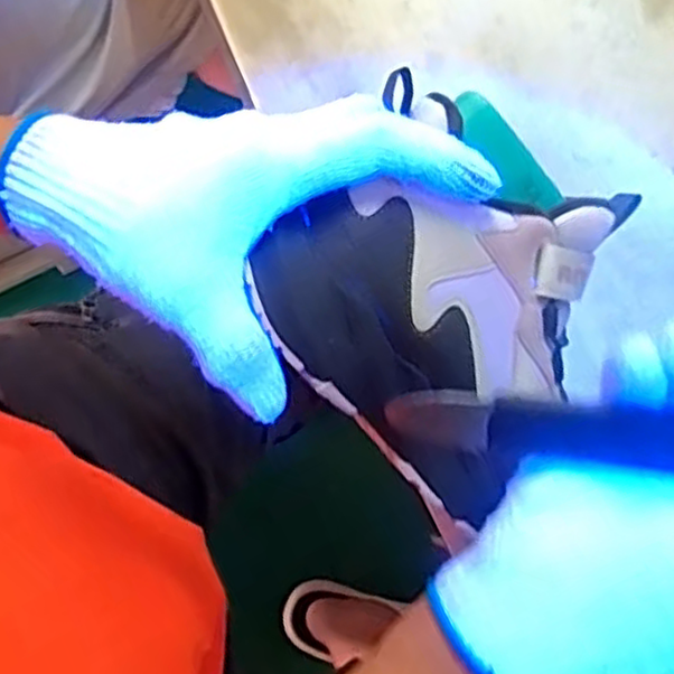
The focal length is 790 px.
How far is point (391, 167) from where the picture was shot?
30.7cm

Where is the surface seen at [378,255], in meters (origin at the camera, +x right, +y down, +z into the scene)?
(0.017, -0.034, 0.325)

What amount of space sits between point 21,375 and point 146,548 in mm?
154

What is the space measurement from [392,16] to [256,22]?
90 millimetres

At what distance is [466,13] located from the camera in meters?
0.52

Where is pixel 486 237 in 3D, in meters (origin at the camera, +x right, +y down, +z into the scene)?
(0.062, -0.042, 0.335)

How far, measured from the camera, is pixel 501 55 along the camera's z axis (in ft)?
1.70

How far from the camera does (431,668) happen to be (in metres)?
0.29

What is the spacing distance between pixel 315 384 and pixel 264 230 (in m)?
0.07

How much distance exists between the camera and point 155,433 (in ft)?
1.90

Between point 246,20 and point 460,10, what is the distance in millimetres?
141

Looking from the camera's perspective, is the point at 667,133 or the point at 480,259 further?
the point at 667,133

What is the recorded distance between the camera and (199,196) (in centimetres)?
29.9

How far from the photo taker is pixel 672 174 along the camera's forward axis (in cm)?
50.1

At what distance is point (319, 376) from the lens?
324mm

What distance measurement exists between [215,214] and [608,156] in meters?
0.31

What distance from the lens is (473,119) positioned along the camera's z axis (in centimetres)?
34.6

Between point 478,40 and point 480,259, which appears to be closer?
point 480,259

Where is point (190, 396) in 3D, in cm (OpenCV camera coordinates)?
(-10.9, 4.3, 58.3)

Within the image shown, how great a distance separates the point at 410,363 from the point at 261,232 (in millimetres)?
82
